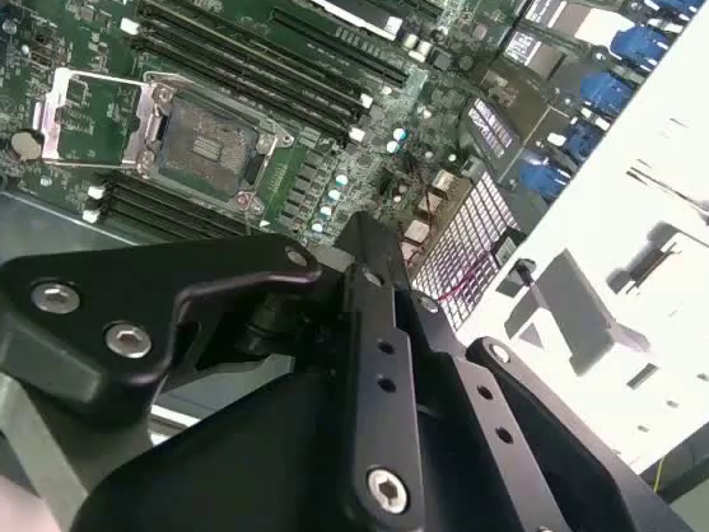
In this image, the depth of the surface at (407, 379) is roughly 3.5 inches.
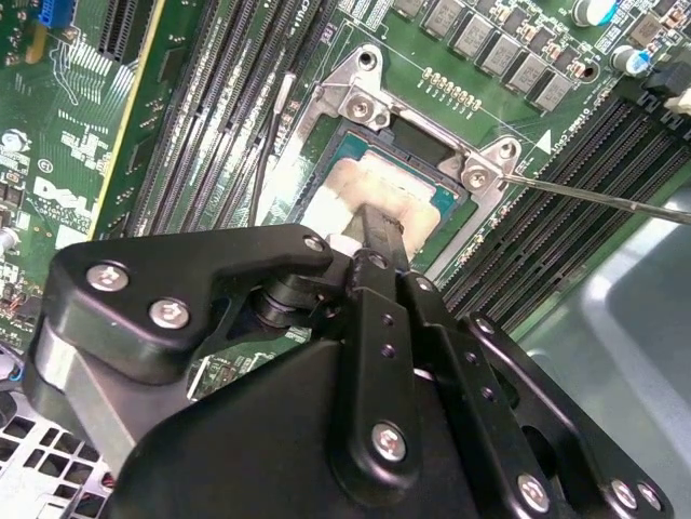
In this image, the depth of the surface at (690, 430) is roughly 4.7 inches.
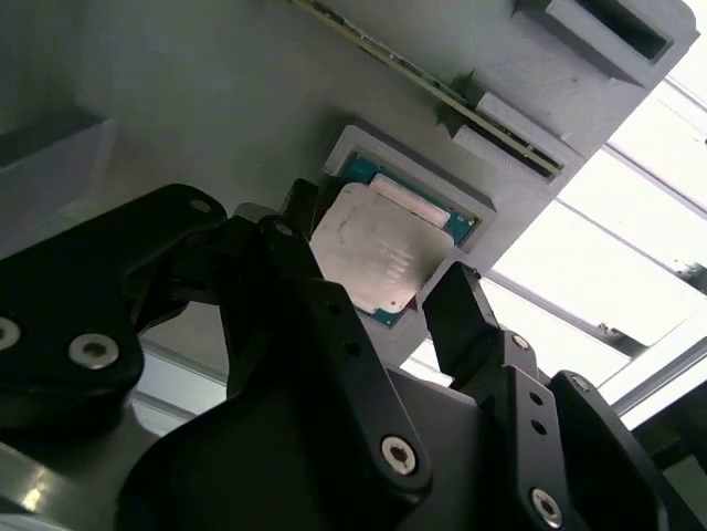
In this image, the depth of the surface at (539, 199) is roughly 5.9 inches.
